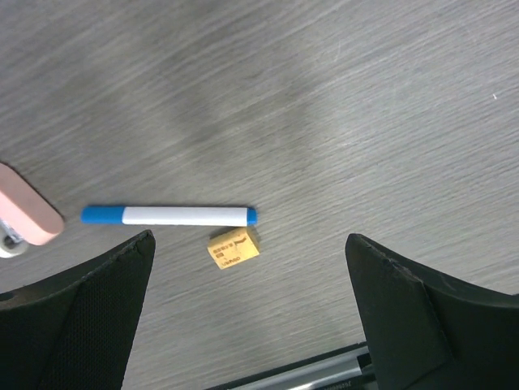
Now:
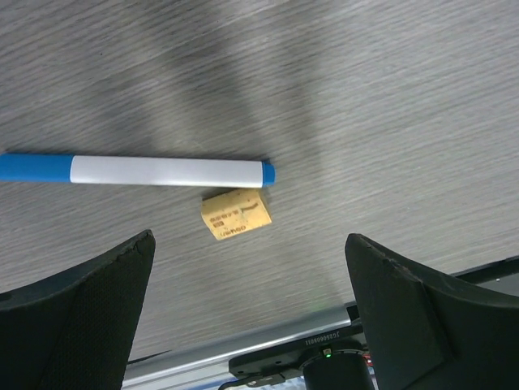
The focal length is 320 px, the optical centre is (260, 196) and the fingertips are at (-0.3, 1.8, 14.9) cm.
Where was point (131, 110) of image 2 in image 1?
[161, 175]
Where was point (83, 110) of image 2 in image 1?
[134, 177]
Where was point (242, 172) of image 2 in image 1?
[233, 215]
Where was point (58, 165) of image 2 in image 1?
[116, 212]
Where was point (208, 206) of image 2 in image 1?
[212, 242]
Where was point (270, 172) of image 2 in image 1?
[252, 214]
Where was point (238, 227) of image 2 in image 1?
[234, 257]
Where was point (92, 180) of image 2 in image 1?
[135, 222]
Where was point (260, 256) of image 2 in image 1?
[260, 290]
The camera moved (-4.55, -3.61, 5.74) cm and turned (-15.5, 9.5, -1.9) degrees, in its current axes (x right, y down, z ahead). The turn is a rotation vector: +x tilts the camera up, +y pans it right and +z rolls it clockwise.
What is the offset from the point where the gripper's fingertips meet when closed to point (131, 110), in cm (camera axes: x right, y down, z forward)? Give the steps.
In image 1: (161, 175)
Lens distortion: small
Corrected for the turn = (161, 175) rotated by (15.5, -9.5, 1.9) degrees = (93, 74)
Disparity in x = 93 − 131 = -38 px
Pixels from centre = 93 − 260 = -167 px
Depth = (focal length × move right − pixels from centre × move ahead) ÷ disparity = (320 × (-4.55) − (-167) × 5.74) ÷ (-38) = (-1456 − (-958.58)) ÷ (-38) = -497.42 ÷ (-38) = 13.1 cm
Right of the camera = (x − centre x) × depth ÷ focal length = (131 − 260) × 13.1 ÷ 320 = -5.3 cm
Down from the camera = (y − centre y) × depth ÷ focal length = (110 − 196) × 13.1 ÷ 320 = -3.5 cm
Offset = (right, down, depth) − fingertips = (-5.3, -3.5, 13.1) − (-0.3, 1.8, 14.9) = (-5.0, -5.3, -1.8) cm
Would closing now pinch that exact spot? no
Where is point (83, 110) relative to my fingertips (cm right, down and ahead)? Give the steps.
In image 1: (134, 177)
Lens distortion: small
Corrected for the turn = (134, 177) rotated by (15.5, -9.5, 1.9) degrees = (60, 74)
Disparity in y = 74 − 110 = -36 px
Pixels from centre = 74 − 196 = -122 px
Depth = (focal length × move down − pixels from centre × move ahead) ÷ disparity = (320 × (-3.61) − (-122) × 5.74) ÷ (-36) = (-1155.2 − (-700.28)) ÷ (-36) = -454.92 ÷ (-36) = 12.6 cm
Right of the camera = (x − centre x) × depth ÷ focal length = (83 − 260) × 12.6 ÷ 320 = -7.0 cm
Down from the camera = (y − centre y) × depth ÷ focal length = (110 − 196) × 12.6 ÷ 320 = -3.4 cm
Offset = (right, down, depth) − fingertips = (-7.0, -3.4, 12.6) − (-0.3, 1.8, 14.9) = (-6.7, -5.2, -2.3) cm
Would closing now pinch that exact spot? no
